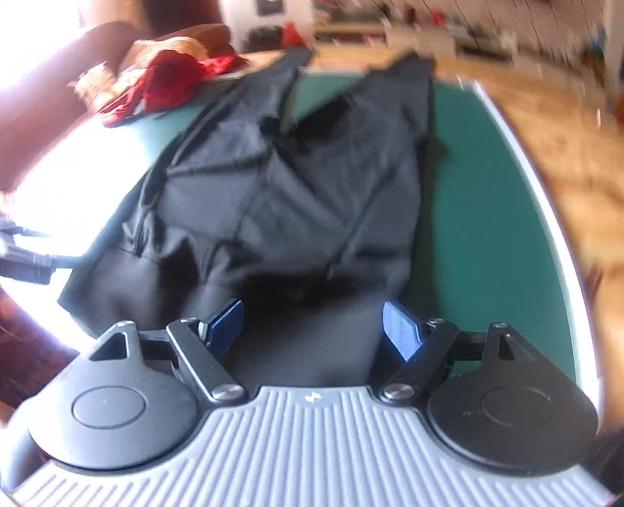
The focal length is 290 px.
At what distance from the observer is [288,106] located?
41.9cm

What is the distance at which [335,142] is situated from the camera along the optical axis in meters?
0.327

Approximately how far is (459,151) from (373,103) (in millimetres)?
156

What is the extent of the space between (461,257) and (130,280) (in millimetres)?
281

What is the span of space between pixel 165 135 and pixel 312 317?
395mm

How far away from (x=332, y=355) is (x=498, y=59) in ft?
7.346

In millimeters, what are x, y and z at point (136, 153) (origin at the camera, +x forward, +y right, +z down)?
(387, -285, -137)

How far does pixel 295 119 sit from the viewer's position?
0.382 metres

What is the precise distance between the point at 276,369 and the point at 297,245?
99mm

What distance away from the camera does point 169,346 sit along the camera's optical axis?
0.244 feet

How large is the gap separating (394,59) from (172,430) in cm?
79.3

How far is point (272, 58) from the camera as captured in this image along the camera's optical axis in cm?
70.1

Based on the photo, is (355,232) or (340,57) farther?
(340,57)

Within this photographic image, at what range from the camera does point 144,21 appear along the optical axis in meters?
1.767

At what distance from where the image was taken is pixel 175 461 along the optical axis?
0.036 meters

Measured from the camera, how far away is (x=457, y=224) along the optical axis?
239mm

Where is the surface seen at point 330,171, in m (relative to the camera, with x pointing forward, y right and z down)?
(0.294, 0.016, -0.069)

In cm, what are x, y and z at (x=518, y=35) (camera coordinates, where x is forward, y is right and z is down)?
(137.2, 155.5, -155.4)

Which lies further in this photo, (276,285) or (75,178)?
(75,178)

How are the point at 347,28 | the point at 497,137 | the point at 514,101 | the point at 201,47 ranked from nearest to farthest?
1. the point at 497,137
2. the point at 514,101
3. the point at 201,47
4. the point at 347,28

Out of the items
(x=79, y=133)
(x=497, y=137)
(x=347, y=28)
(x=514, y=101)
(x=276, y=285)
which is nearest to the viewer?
(x=276, y=285)

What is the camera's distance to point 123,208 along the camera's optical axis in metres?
0.285

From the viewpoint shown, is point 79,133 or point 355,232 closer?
point 355,232
